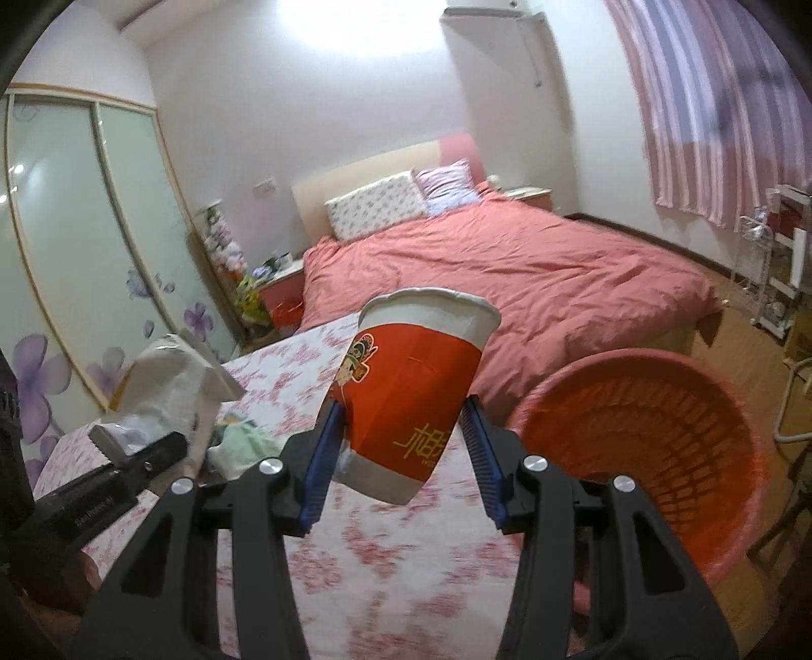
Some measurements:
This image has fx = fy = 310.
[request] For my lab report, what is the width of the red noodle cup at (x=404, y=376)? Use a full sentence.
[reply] From the image, the width of the red noodle cup at (x=404, y=376) is estimated at 5.0 centimetres.
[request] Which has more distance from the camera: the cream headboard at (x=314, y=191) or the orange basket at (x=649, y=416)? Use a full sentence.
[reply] Seen from the camera, of the orange basket at (x=649, y=416) and the cream headboard at (x=314, y=191) the further one is the cream headboard.
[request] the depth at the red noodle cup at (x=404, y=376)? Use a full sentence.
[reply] The estimated depth of the red noodle cup at (x=404, y=376) from the camera is 10.9 centimetres.
